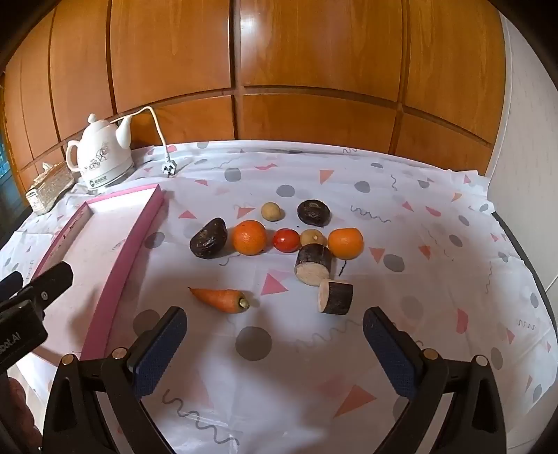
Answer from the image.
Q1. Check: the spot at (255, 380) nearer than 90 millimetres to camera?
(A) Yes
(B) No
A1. (B) No

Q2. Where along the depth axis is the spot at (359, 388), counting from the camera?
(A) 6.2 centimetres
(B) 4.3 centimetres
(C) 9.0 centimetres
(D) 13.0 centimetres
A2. (D) 13.0 centimetres

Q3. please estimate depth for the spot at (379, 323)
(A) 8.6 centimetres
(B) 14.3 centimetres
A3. (A) 8.6 centimetres

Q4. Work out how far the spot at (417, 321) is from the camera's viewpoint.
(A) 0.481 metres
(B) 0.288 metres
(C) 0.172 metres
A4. (C) 0.172 metres

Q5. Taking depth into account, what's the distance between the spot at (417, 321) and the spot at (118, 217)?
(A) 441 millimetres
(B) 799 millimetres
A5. (A) 441 millimetres

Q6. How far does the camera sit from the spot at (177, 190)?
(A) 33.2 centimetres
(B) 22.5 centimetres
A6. (A) 33.2 centimetres

